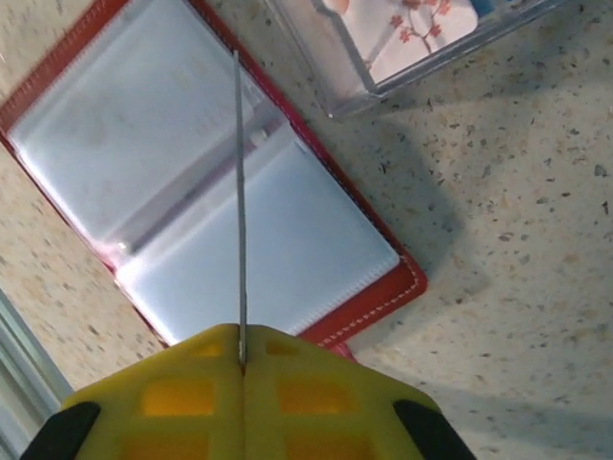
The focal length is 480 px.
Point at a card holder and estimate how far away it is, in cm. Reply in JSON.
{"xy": [120, 123], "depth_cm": 18.0}
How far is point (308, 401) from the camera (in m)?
0.071
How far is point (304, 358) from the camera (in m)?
0.075
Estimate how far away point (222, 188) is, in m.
0.174
